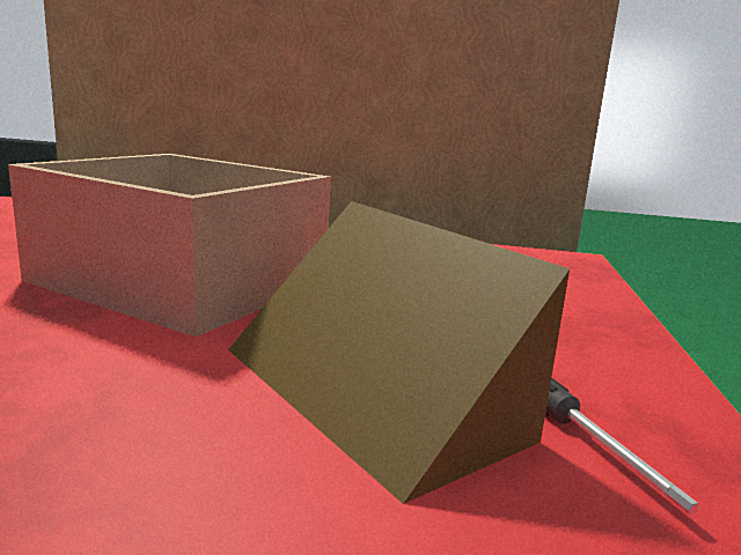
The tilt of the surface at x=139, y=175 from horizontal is 90°.
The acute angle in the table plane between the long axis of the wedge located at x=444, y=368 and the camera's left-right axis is 54°.
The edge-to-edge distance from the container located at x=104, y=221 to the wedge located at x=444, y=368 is 2.5 cm.
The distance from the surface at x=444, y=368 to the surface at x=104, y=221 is 22.2 cm.
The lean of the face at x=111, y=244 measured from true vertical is 0°.
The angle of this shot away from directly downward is 73°.
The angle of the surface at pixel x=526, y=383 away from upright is 0°.
